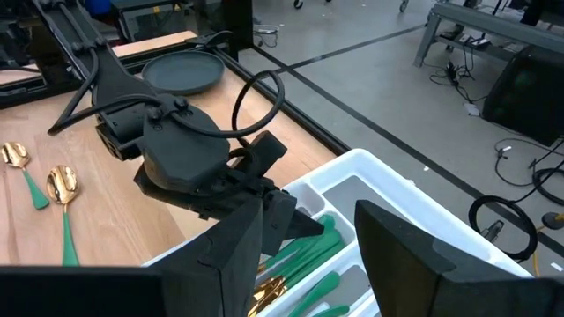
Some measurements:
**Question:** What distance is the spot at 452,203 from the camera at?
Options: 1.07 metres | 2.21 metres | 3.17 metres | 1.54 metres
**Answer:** 1.54 metres

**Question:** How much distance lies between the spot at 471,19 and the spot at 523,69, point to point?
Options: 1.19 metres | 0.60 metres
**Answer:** 0.60 metres

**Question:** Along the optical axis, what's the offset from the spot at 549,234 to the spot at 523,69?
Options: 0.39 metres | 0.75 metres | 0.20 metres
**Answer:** 0.39 metres

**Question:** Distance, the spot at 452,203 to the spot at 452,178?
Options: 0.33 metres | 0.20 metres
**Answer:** 0.20 metres

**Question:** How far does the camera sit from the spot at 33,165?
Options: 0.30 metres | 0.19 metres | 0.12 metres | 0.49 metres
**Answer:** 0.49 metres

